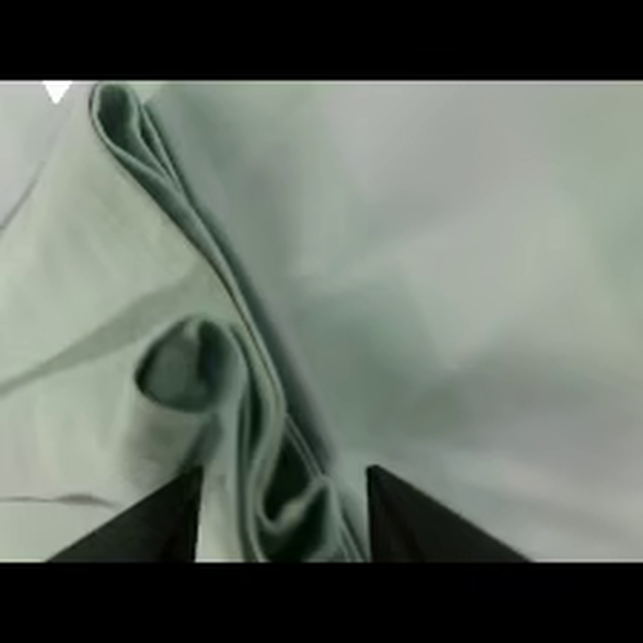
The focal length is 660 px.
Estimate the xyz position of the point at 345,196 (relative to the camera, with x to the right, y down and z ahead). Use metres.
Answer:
(0.017, -0.041, 0.167)

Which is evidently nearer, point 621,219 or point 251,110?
point 621,219

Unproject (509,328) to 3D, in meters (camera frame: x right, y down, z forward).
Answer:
(0.052, -0.007, 0.150)

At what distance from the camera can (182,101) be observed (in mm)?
193

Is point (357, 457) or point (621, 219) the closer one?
point (621, 219)

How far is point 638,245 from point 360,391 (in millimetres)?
83

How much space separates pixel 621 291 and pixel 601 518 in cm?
5.5

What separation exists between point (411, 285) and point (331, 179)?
3.4cm

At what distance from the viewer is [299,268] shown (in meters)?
0.186

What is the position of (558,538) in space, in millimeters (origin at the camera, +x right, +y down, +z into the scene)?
(68, 44, 161)

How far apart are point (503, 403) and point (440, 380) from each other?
0.055 ft

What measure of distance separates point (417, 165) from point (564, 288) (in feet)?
0.139

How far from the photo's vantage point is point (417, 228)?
0.156m

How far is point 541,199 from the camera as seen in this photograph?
0.444ft

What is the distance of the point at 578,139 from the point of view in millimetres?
126

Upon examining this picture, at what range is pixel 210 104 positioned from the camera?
0.612 ft

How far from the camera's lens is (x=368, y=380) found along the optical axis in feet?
0.604

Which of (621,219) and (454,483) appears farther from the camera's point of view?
(454,483)

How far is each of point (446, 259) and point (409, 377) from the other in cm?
3.5

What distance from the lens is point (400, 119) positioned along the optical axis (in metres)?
0.149

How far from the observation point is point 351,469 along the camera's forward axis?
20.2cm
